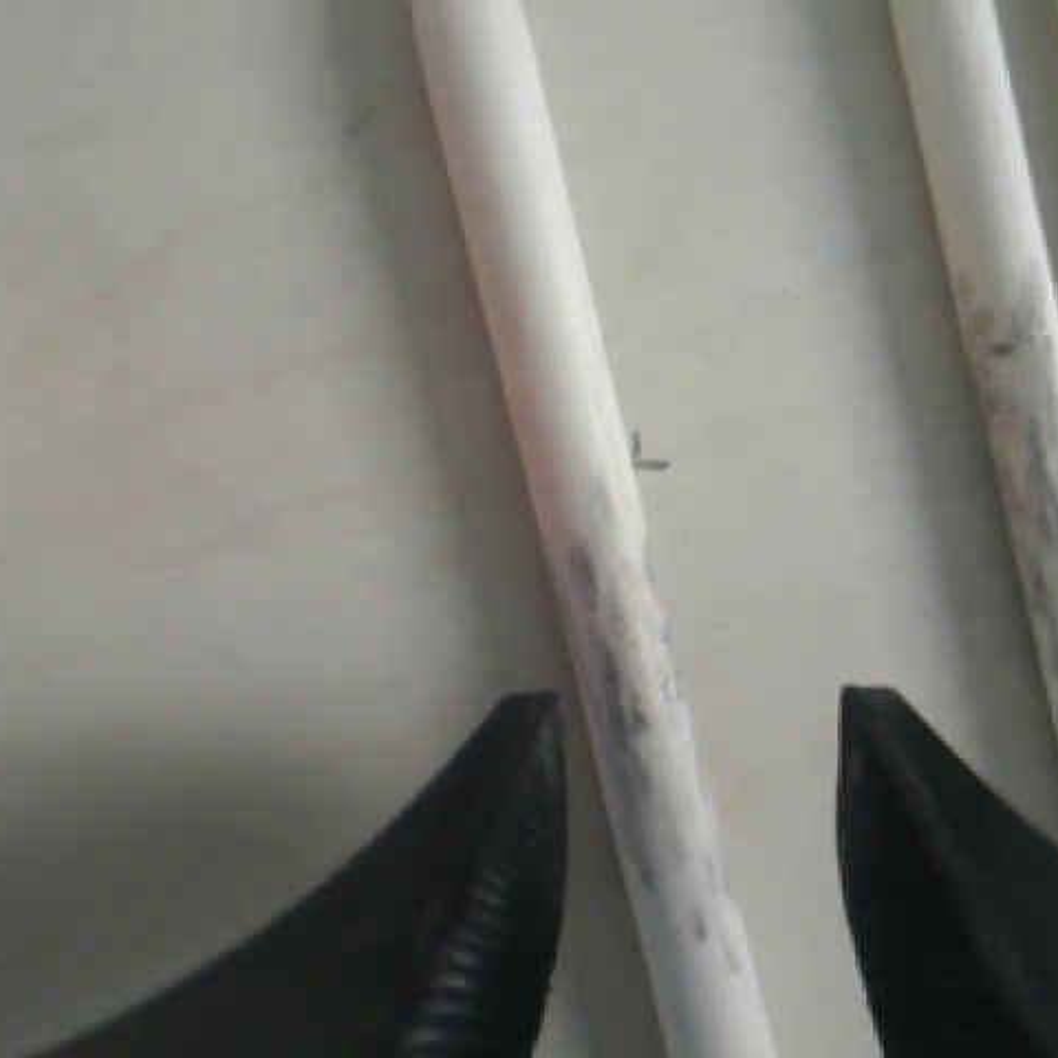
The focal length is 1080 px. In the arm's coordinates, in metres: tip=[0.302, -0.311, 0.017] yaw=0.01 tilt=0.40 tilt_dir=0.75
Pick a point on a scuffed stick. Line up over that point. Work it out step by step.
Scuffed stick: pixel (477, 45)
Spot straight below the gripper: (642, 696)
Gap right in the picture ≈ -0.019 m
Gap up in the picture ≈ 0.085 m
Picture right, in the arm's axes = (cos(yaw), sin(yaw)) = (cos(0.01), sin(0.01)) = (1.000, 0.010)
Picture up, in the arm's axes = (-sin(yaw), cos(yaw)) = (-0.010, 1.000)
Move = gap right × picture right + gap up × picture up = -0.019 × (1.000, 0.010) + 0.085 × (-0.010, 1.000) = (-0.020, 0.085) m
New position = tip + move = (0.302, -0.311) + (-0.020, 0.085) = (0.282, -0.226) m
Length of the move = √((-0.020)² + 0.085²) = 0.087 m
Lined up before moving (within 0.02 m)? 0.087 ≥ 0.02, so no
